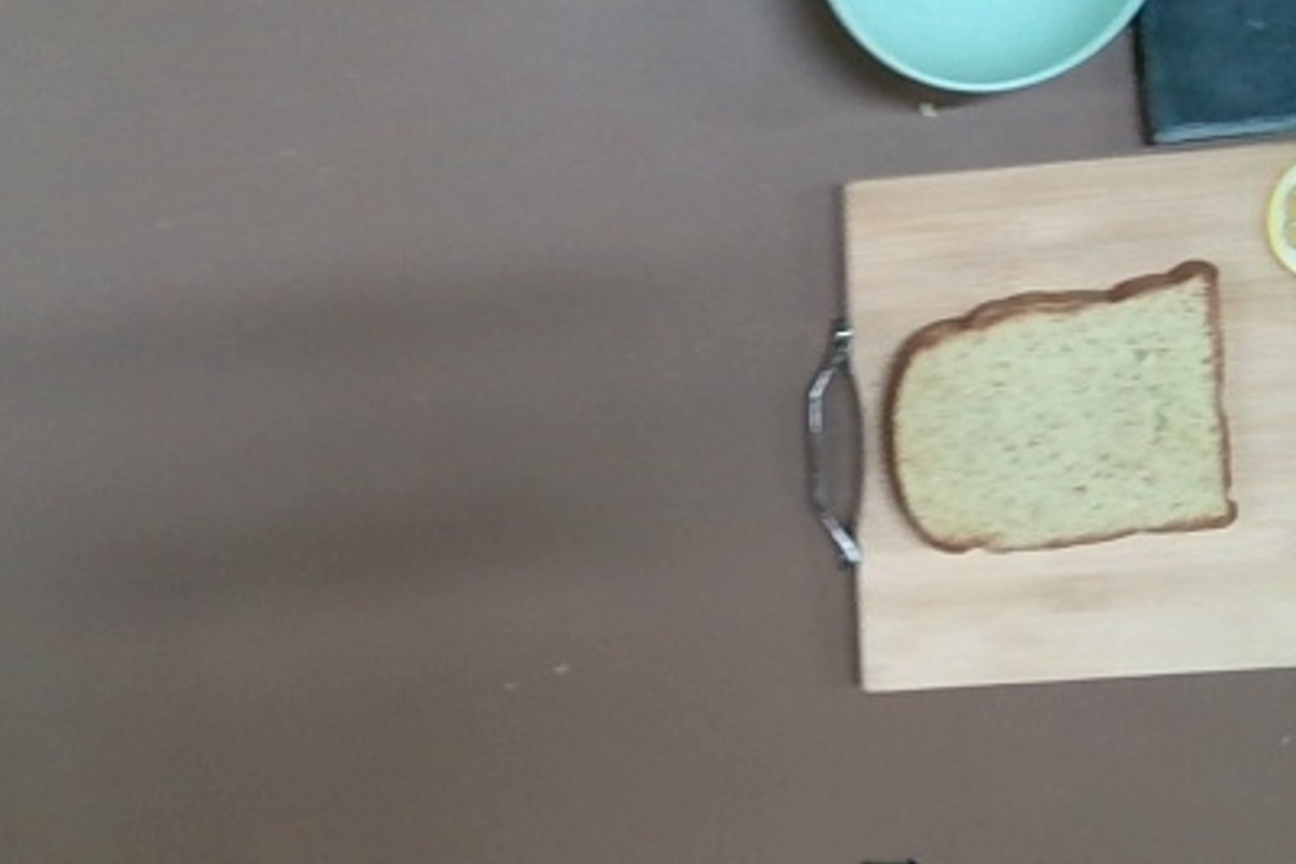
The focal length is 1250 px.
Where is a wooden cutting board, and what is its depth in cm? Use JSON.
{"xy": [1275, 588], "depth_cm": 56.3}
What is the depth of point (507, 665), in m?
0.60
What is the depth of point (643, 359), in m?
0.56
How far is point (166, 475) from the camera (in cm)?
58.5
